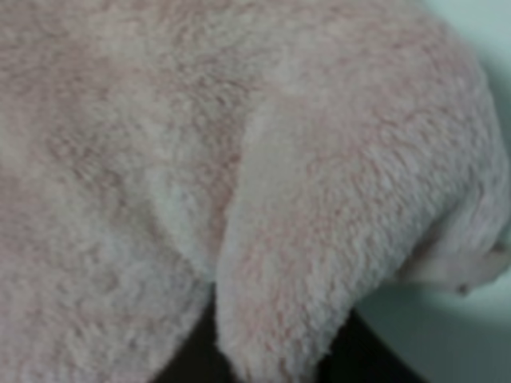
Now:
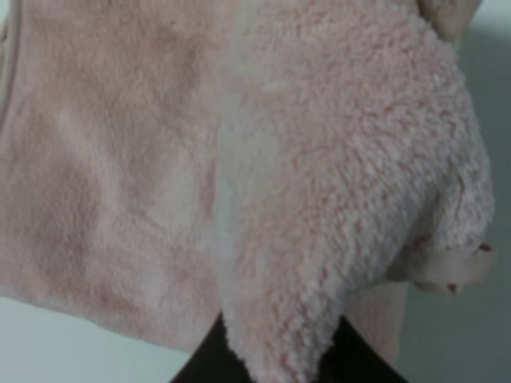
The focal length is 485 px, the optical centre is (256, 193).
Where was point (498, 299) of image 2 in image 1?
out of view
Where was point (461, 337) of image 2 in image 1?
out of view
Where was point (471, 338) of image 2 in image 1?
out of view
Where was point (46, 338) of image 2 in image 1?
out of view
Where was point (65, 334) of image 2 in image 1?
out of view
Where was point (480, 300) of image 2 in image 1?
out of view
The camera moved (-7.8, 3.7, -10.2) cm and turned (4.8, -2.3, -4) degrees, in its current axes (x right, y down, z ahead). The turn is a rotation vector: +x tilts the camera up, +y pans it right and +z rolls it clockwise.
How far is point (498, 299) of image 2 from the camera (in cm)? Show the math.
Same point in image 1: out of view, so can't triangulate
Depth ≈ 21.9 cm
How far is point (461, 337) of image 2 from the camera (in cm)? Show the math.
Same point in image 1: out of view, so can't triangulate
Depth ≈ 22.2 cm
